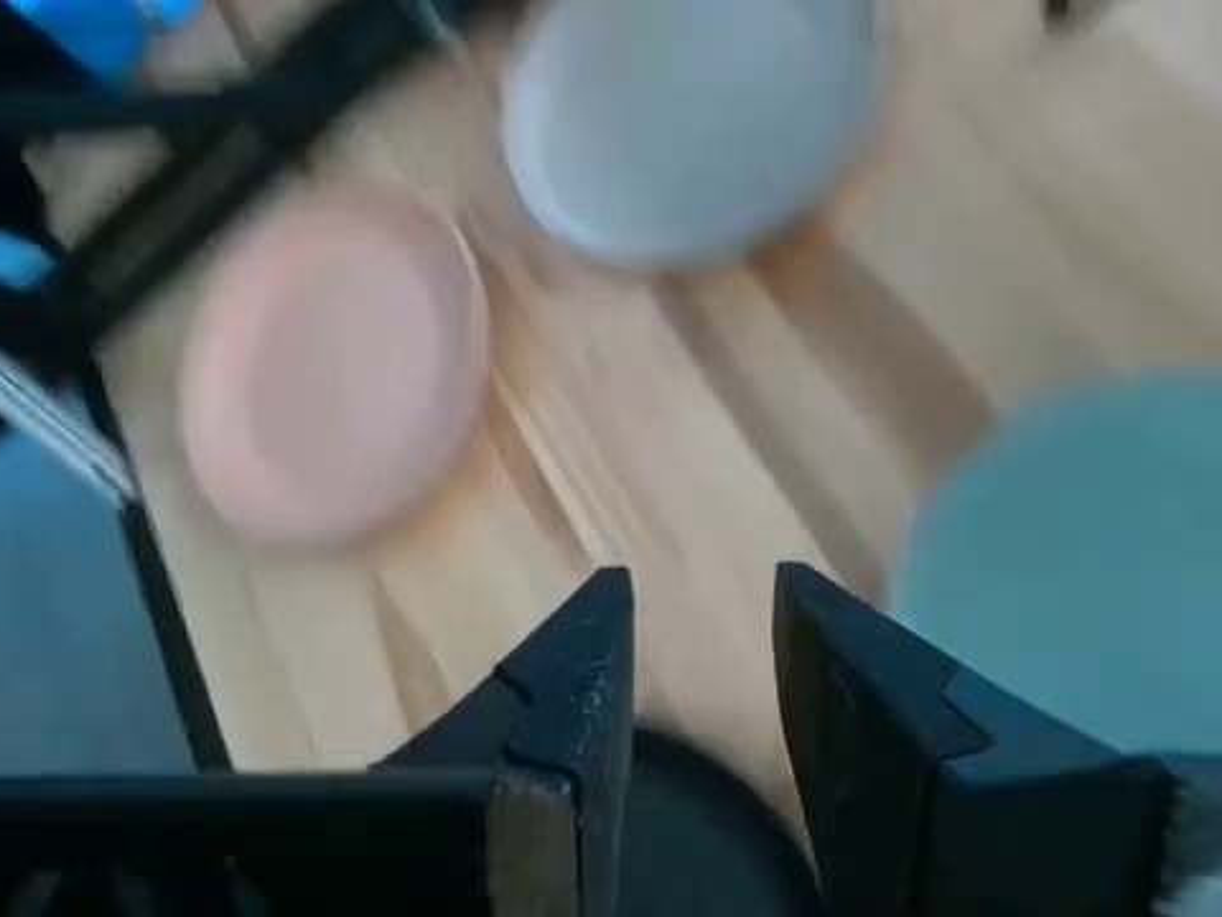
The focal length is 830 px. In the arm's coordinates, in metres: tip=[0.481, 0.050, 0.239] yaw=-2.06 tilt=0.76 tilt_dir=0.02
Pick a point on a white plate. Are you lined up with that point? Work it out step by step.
White plate: at (688, 103)
Spot straight below the gripper: (912, 667)
Offset right in the picture ≈ -0.077 m
Offset up in the picture ≈ 0.270 m
Picture right, in the arm's axes = (cos(yaw), sin(yaw)) = (cos(-2.06), sin(-2.06)) = (-0.470, -0.883)
Picture up, in the arm's axes = (-sin(yaw), cos(yaw)) = (0.883, -0.470)
Move = offset right × picture right + offset up × picture up = -0.077 × (-0.470, -0.883) + 0.270 × (0.883, -0.470) = (0.275, -0.059) m
New position = tip + move = (0.481, 0.050) + (0.275, -0.059) = (0.756, -0.009) m
Length of the move = √(0.275² + (-0.059)²) = 0.281 m
Lined up (within 0.02 m)? 0.281 ≥ 0.02, so no
